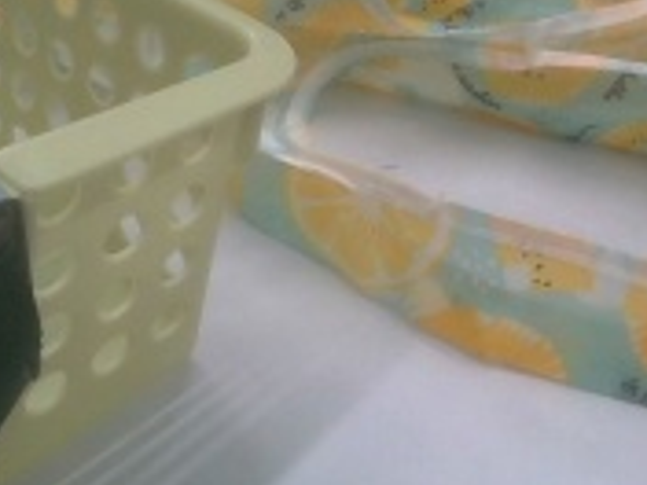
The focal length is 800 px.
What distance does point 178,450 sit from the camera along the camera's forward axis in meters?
0.175

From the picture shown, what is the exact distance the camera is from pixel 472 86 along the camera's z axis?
0.306 meters

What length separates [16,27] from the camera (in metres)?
0.196

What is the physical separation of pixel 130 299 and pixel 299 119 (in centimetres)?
14.2

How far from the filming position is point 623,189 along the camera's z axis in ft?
0.960

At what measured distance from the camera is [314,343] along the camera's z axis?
0.206m

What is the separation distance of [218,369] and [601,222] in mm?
149

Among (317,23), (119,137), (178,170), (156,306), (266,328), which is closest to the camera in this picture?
(119,137)

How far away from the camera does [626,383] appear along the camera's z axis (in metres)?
0.211

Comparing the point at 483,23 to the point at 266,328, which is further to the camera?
the point at 483,23

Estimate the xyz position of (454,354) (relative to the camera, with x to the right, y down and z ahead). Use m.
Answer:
(0.034, 0.029, 0.213)

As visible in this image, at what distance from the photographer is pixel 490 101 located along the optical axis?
0.308m

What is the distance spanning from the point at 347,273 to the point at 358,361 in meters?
0.031

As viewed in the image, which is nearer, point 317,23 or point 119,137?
point 119,137

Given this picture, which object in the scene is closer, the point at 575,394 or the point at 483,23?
the point at 575,394

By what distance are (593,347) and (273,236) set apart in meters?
0.093

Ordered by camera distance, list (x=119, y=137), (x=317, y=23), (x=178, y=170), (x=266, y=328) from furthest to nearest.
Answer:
(x=317, y=23)
(x=266, y=328)
(x=178, y=170)
(x=119, y=137)

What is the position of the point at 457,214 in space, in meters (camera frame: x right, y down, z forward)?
(0.037, -0.008, 0.222)

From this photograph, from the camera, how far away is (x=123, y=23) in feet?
0.558

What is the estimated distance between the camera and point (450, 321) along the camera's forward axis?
0.712 ft

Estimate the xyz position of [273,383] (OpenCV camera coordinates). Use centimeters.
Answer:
(-1.2, 3.4, 19.4)

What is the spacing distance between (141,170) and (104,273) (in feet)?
0.076

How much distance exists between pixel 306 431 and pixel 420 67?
16.8cm
